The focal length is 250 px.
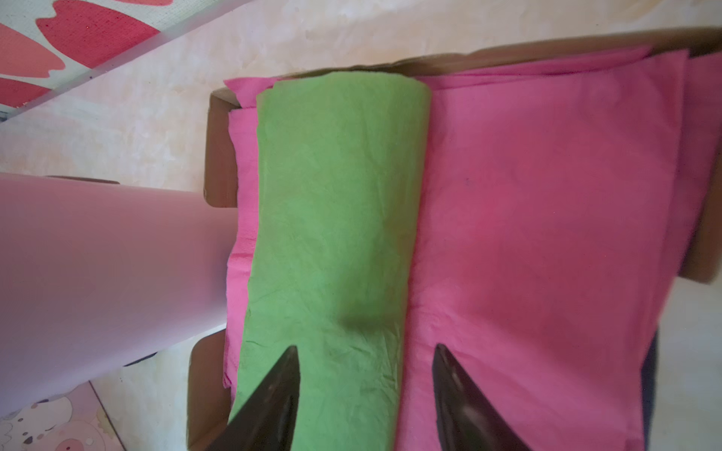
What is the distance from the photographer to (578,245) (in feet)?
0.303

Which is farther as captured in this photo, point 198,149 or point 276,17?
point 198,149

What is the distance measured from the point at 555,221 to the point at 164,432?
0.385 meters

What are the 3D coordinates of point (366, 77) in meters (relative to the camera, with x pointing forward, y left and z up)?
(0.101, -0.001, 0.052)

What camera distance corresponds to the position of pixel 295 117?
0.377 feet

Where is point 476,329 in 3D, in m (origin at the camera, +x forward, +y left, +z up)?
(0.104, -0.047, -0.043)

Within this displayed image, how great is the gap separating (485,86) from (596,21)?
78 mm

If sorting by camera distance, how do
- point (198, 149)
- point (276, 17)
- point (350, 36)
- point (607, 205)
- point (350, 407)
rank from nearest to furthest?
point (607, 205)
point (350, 407)
point (350, 36)
point (276, 17)
point (198, 149)

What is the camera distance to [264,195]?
12.6 cm

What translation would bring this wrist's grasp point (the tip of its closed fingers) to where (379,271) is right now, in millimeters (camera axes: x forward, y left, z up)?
(12, -6, 29)

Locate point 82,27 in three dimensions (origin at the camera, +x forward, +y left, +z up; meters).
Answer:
(0.287, 0.319, 0.201)

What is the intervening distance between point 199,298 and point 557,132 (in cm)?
20.7

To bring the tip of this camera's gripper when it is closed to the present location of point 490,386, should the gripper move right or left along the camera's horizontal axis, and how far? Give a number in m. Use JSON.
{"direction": "right", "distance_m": 0.052}

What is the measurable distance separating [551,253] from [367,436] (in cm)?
10.4

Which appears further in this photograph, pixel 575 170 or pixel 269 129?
pixel 269 129

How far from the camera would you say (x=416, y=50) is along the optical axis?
0.513ft

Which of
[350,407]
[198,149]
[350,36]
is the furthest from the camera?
[198,149]

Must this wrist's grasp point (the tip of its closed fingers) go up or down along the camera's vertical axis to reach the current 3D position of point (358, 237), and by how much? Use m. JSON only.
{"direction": "up", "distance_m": 0.043}

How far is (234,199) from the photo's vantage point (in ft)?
0.544

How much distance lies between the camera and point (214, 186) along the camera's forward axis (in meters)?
0.155

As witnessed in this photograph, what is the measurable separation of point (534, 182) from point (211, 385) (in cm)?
21.8

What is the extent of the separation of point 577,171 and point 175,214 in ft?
0.685

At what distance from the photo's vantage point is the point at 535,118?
95mm

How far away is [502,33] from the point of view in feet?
0.449

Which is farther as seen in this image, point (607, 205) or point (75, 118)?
point (75, 118)

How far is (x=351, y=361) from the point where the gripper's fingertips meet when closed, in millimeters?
15

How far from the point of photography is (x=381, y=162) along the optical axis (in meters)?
0.104
